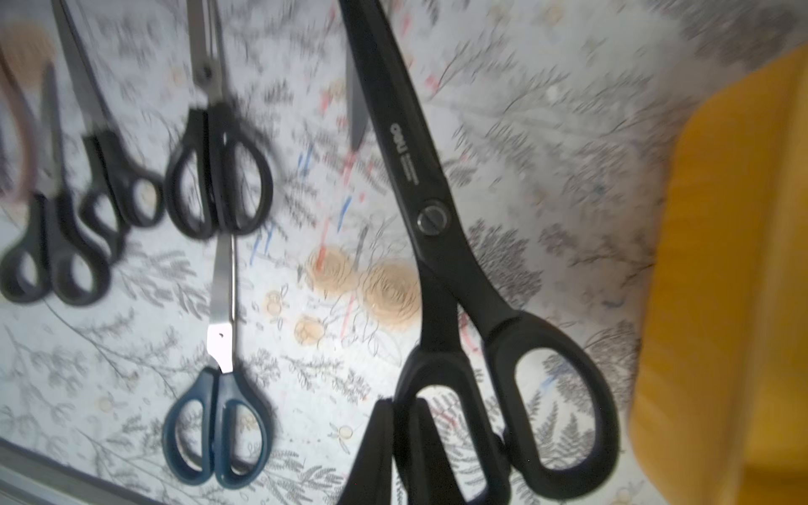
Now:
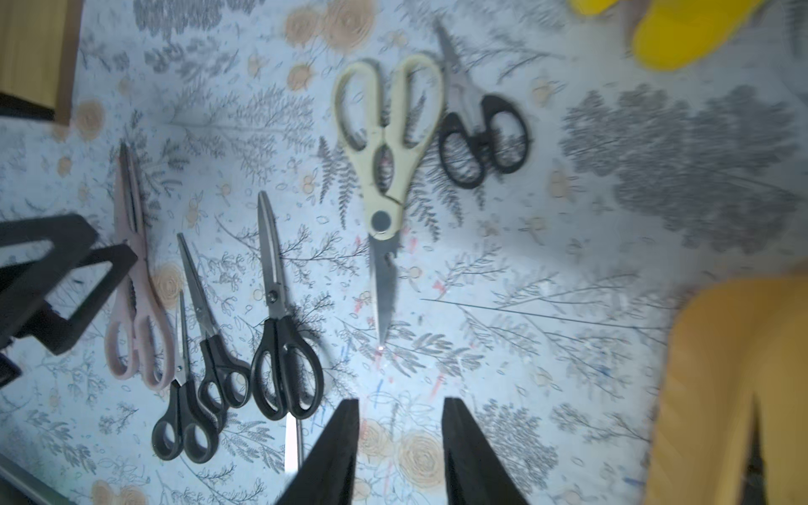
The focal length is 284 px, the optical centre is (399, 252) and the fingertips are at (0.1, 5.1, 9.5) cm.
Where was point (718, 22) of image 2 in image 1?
out of view
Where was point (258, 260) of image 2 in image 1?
[182, 29]
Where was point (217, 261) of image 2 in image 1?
[115, 24]
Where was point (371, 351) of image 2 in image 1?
[339, 161]
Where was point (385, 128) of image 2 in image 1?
out of view
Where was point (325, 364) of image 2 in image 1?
[276, 176]
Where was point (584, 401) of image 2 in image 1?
[575, 221]
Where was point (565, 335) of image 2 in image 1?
[565, 148]
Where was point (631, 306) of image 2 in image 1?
[636, 119]
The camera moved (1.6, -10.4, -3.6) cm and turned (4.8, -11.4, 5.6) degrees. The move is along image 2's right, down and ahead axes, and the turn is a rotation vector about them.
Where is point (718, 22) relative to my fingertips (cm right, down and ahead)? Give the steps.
In image 1: out of view, so can't triangulate
Depth by eye ~ 13.5 cm
Right of the camera ~ 15.2 cm
Down from the camera ~ -10.2 cm
Offset = (right, down, depth) - fingertips = (15.2, -10.2, 13.5) - (0.1, 5.1, 9.5) = (15.1, -15.3, 4.0) cm
Would closing now pinch that exact spot? no
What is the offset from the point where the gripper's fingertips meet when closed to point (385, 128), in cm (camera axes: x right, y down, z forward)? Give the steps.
In image 1: out of view, so can't triangulate
Depth by eye ~ 20.1 cm
Right of the camera ~ -1.0 cm
Down from the camera ~ -8.2 cm
Offset = (right, down, depth) - fingertips = (-1.0, -8.2, 20.1) - (0.1, 5.1, 9.5) = (-1.1, -13.3, 10.6) cm
Would closing now pinch that exact spot? no
